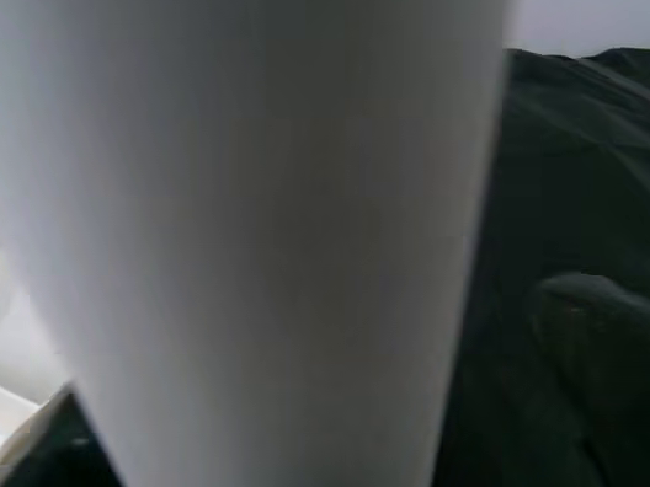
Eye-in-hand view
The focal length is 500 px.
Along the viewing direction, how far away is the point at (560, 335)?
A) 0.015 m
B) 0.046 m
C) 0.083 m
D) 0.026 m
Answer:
C) 0.083 m
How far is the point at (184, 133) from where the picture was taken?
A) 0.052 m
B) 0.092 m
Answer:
B) 0.092 m
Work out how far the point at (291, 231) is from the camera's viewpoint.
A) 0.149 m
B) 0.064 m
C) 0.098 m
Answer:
C) 0.098 m
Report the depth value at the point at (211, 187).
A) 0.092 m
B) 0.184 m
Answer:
A) 0.092 m
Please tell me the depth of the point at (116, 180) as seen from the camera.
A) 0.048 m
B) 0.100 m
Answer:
B) 0.100 m
